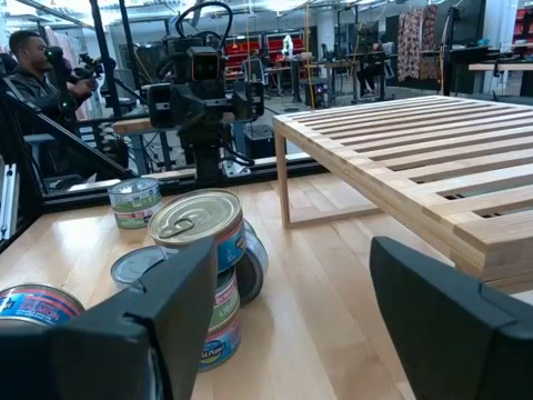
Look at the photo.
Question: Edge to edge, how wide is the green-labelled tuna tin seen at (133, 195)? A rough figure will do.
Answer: The green-labelled tuna tin seen at (133, 195): about 8 cm.

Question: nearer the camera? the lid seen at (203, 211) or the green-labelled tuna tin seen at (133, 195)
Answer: The lid is the nearer one.

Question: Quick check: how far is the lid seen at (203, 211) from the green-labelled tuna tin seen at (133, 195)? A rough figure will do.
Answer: My estimate is 31 cm.

